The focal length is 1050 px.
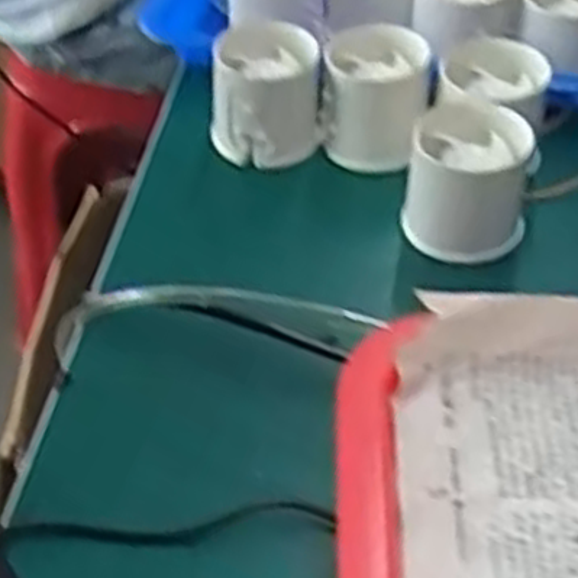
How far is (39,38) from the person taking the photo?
1085 millimetres

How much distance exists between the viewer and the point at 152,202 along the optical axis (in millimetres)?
643

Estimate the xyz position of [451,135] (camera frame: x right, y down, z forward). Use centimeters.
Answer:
(7.5, -7.0, 49.7)

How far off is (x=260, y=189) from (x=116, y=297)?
0.538 feet

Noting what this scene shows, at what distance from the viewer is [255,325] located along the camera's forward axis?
0.441 meters

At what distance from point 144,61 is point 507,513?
872 millimetres

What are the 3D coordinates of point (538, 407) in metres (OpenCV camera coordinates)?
(0.075, 0.036, 0.318)

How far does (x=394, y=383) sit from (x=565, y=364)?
53 millimetres

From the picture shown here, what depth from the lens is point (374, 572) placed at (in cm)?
26.8

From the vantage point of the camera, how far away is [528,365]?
1.063ft

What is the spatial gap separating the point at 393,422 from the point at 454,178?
7.39 inches

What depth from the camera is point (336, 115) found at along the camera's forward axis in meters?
0.537

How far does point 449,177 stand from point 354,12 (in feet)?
0.553

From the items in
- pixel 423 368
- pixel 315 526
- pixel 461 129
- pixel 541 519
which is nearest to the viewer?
pixel 541 519

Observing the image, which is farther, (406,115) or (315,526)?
(406,115)

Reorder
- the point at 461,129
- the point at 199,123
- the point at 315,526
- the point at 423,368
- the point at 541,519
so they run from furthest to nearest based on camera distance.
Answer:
the point at 199,123, the point at 461,129, the point at 315,526, the point at 423,368, the point at 541,519

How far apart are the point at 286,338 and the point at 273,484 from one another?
0.071m

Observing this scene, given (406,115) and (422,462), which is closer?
(422,462)

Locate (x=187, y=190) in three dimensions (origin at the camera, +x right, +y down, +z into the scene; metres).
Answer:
(-0.061, -0.058, 0.632)

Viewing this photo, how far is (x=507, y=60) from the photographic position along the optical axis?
0.531 metres

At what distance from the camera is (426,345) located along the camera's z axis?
0.322 meters

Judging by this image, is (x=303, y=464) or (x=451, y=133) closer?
(x=303, y=464)

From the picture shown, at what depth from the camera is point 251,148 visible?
1.769 ft
